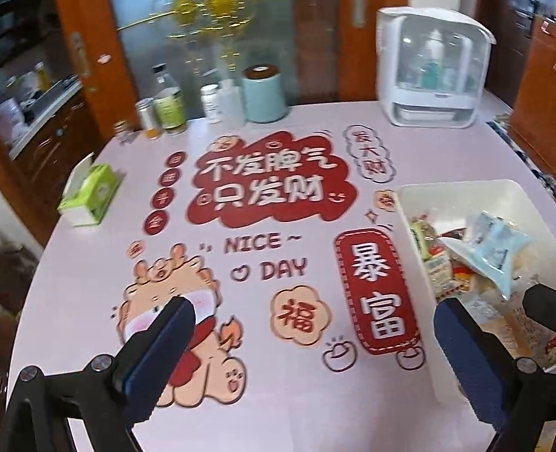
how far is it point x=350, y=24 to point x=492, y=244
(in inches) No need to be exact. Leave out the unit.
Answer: 26
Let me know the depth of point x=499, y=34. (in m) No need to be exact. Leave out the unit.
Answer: 1.97
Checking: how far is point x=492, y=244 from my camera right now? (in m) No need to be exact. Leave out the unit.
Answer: 0.34
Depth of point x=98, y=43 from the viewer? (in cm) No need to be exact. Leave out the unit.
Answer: 63
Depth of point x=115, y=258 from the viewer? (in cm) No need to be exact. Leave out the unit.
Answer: 50
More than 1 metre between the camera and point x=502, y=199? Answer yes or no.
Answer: no
